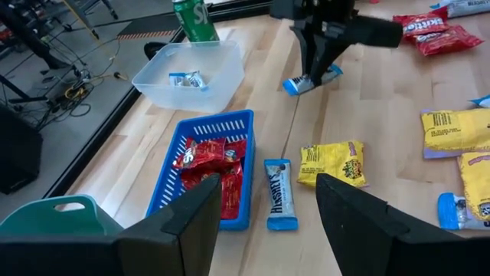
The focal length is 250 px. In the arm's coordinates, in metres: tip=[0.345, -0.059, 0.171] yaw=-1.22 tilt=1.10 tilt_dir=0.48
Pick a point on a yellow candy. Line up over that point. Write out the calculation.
Yellow candy: pixel (473, 160)
Going straight down, the gripper lands: below the picture
Gap right in the picture ≈ 0.181 m
Gap up in the picture ≈ 0.088 m
Picture right, in the arm's axes = (cos(yaw), sin(yaw)) = (cos(-1.22), sin(-1.22)) = (0.344, -0.939)
Picture up, in the arm's axes = (-sin(yaw), cos(yaw)) = (0.939, 0.344)
Move = gap right · picture right + gap up · picture up = 0.181 · (0.344, -0.939) + 0.088 · (0.939, 0.344) = (0.145, -0.140) m
Goal = tip + move = (0.345, -0.059) + (0.145, -0.140) = (0.490, -0.199) m
Length of the move = √(0.145² + (-0.140)²) = 0.202 m
Lined up to begin with (within 0.02 m)? 0.202 ≥ 0.02, so no
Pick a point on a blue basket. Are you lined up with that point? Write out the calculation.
Blue basket: pixel (230, 125)
Going straight down, the gripper lands: below the picture
Gap right in the picture ≈ -0.069 m
Gap up in the picture ≈ 0.186 m
Picture right, in the arm's axes = (cos(yaw), sin(yaw)) = (cos(-1.22), sin(-1.22)) = (0.344, -0.939)
Picture up, in the arm's axes = (-sin(yaw), cos(yaw)) = (0.939, 0.344)
Move = gap right · picture right + gap up · picture up = -0.069 · (0.344, -0.939) + 0.186 · (0.939, 0.344) = (0.151, 0.129) m
Goal = tip + move = (0.345, -0.059) + (0.151, 0.129) = (0.496, 0.070) m
Length of the move = √(0.151² + 0.129²) = 0.199 m
Lined up (within 0.02 m)? 0.199 ≥ 0.02, so no
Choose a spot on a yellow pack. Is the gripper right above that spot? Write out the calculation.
Yellow pack: pixel (334, 159)
Going straight down, the gripper lands: below the picture
Gap right in the picture ≈ 0.053 m
Gap up in the picture ≈ 0.117 m
Picture right, in the arm's axes = (cos(yaw), sin(yaw)) = (cos(-1.22), sin(-1.22)) = (0.344, -0.939)
Picture up, in the arm's axes = (-sin(yaw), cos(yaw)) = (0.939, 0.344)
Move = gap right · picture right + gap up · picture up = 0.053 · (0.344, -0.939) + 0.117 · (0.939, 0.344) = (0.128, -0.010) m
Goal = tip + move = (0.345, -0.059) + (0.128, -0.010) = (0.473, -0.069) m
Length of the move = √(0.128² + (-0.010)²) = 0.128 m
Lined up (within 0.02 m)? 0.128 ≥ 0.02, so no
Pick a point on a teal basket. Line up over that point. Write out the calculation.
Teal basket: pixel (36, 219)
Going straight down, the gripper lands: below the picture
Gap right in the picture ≈ -0.325 m
Gap up in the picture ≈ 0.077 m
Picture right, in the arm's axes = (cos(yaw), sin(yaw)) = (cos(-1.22), sin(-1.22)) = (0.344, -0.939)
Picture up, in the arm's axes = (-sin(yaw), cos(yaw)) = (0.939, 0.344)
Move = gap right · picture right + gap up · picture up = -0.325 · (0.344, -0.939) + 0.077 · (0.939, 0.344) = (-0.039, 0.332) m
Goal = tip + move = (0.345, -0.059) + (-0.039, 0.332) = (0.306, 0.273) m
Length of the move = √((-0.039)² + 0.332²) = 0.334 m
Lined up to begin with (within 0.02 m)? 0.334 ≥ 0.02, so no
